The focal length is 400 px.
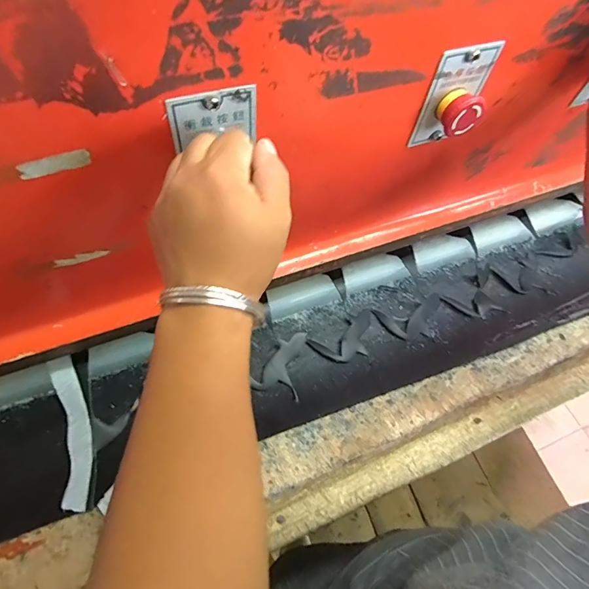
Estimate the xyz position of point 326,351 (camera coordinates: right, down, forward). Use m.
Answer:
(0.040, 0.070, 0.499)

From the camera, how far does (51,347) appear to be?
1.266ft

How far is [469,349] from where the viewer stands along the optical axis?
1.672ft

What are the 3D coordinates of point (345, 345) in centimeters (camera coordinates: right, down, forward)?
(6.5, 6.5, 50.7)

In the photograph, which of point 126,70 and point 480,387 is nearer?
point 126,70

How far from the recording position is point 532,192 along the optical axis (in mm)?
553

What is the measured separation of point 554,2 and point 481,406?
1.220 ft

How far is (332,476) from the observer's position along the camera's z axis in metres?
0.395

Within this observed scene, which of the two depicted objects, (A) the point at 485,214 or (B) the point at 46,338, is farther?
(A) the point at 485,214

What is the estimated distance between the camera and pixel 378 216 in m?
0.486

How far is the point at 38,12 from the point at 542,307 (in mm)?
611

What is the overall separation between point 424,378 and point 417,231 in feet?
0.591

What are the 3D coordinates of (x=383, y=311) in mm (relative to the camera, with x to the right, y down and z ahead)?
(119, 23, 540)

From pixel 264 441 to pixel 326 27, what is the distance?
14.79 inches

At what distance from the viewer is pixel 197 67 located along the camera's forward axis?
9.54 inches

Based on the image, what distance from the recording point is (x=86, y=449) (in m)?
0.416

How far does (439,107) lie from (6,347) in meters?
0.453

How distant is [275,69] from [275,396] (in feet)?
1.107

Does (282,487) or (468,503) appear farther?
(468,503)

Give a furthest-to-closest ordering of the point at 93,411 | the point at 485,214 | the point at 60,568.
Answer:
the point at 485,214 → the point at 93,411 → the point at 60,568

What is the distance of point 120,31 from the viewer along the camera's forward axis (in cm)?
21.0

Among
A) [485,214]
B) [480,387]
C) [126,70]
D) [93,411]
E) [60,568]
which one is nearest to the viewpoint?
[126,70]

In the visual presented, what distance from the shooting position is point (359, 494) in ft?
1.231
